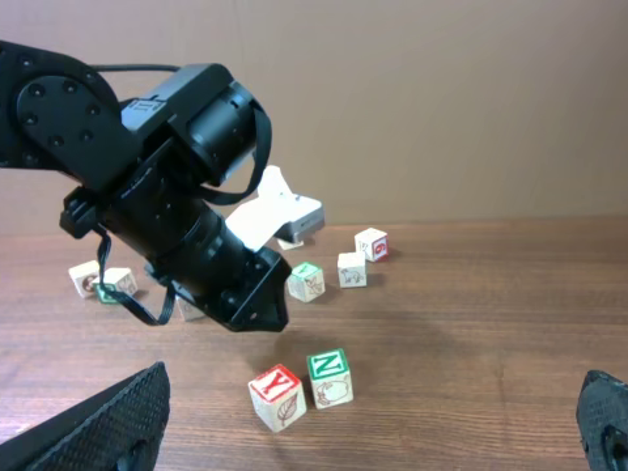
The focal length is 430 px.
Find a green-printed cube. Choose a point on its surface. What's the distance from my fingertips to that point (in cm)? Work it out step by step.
Where the fingertips would meet: pixel (372, 390), depth ~ 9.5 cm
Green-printed cube: pixel (330, 373), depth ~ 32.3 cm
Ahead = object depth - fingertip depth = 32.3 - 9.5 = 22.8 cm
Right of the fingertips ~ -3.3 cm
Down from the fingertips ~ 7.1 cm
Straight-line distance = sqrt(ahead**2 + right**2 + down**2) = sqrt(22.8**2 + (-3.3)**2 + 7.1**2) = 24.1 cm
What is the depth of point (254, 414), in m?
0.33
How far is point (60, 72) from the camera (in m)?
0.21
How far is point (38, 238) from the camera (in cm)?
69.6
